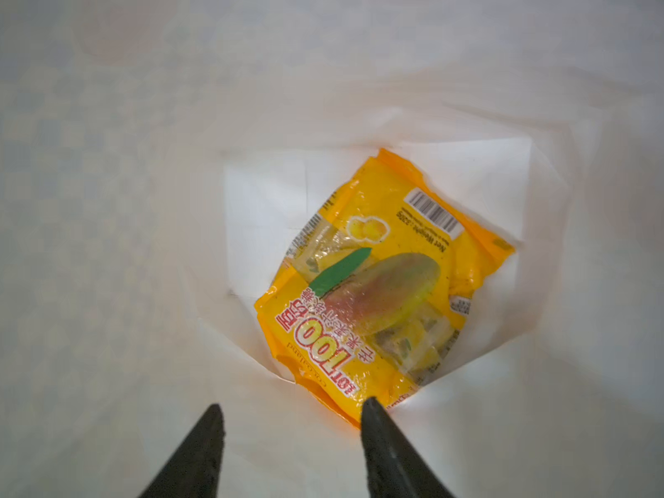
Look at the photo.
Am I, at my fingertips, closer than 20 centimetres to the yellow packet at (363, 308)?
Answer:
Yes
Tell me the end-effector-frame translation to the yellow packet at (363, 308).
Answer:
5.0 centimetres to the right, 4.3 centimetres down, 10.9 centimetres forward
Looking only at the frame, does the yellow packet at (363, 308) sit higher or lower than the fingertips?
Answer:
Higher
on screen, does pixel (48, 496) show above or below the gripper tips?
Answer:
Below
